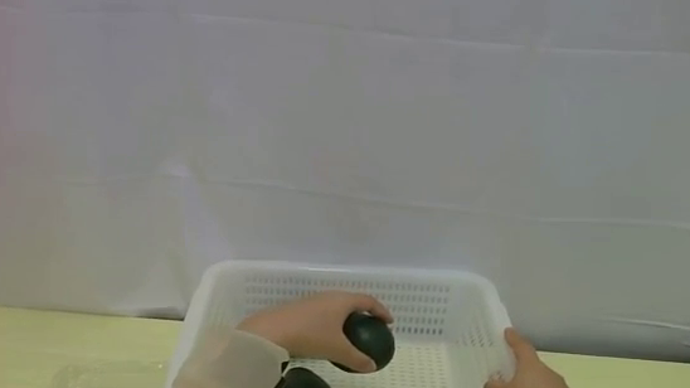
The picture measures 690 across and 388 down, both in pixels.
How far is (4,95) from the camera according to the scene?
2.127 feet

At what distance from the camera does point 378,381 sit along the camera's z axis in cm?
68.2

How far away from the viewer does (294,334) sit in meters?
0.460

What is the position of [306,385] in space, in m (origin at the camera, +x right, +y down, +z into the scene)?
(-0.040, 0.222, 0.606)

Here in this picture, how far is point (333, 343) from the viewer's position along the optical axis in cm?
49.2

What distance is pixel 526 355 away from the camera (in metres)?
0.565

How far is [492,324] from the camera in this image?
0.641 metres

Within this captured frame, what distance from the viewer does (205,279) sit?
681 mm

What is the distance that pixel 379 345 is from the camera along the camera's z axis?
1.822 feet

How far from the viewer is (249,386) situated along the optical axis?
43.2 cm
